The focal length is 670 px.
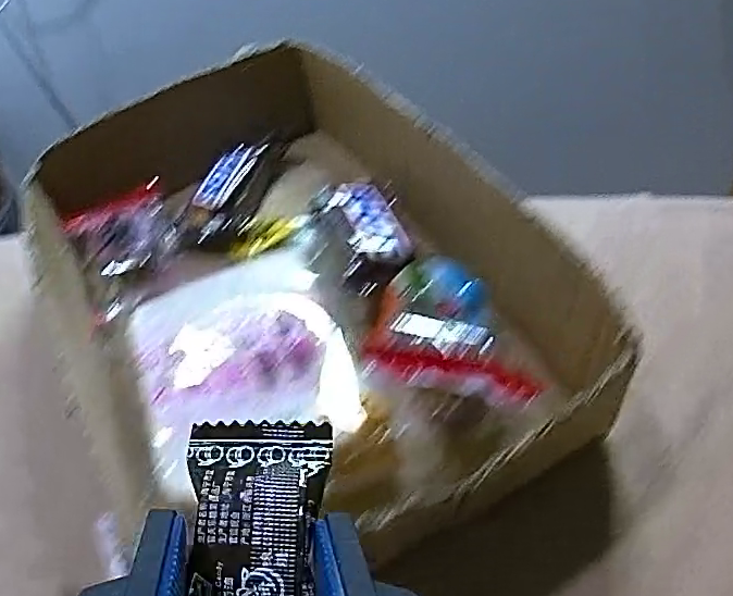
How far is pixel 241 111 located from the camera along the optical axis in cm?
36.2

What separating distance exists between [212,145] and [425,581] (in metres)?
0.258

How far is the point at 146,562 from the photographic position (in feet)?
0.313

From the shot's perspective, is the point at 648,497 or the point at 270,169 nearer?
the point at 648,497

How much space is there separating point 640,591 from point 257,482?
15.9 centimetres

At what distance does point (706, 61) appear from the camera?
0.650m

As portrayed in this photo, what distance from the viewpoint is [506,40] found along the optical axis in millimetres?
667

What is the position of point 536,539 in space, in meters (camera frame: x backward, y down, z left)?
(-0.223, 0.083, -0.063)

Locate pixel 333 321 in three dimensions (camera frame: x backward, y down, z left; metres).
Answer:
(-0.249, 0.009, 0.012)

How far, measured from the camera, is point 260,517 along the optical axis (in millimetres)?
117

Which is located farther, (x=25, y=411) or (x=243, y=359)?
(x=25, y=411)

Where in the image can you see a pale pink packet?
(110, 543)

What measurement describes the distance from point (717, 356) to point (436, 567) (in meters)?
0.150

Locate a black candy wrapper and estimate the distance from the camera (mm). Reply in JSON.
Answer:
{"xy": [260, 557], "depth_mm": 114}

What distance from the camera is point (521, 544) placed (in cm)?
22.3

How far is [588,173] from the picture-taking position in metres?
0.783

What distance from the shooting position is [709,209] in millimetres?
316

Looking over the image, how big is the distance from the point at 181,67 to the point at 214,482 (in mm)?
686

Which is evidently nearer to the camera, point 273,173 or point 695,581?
point 695,581
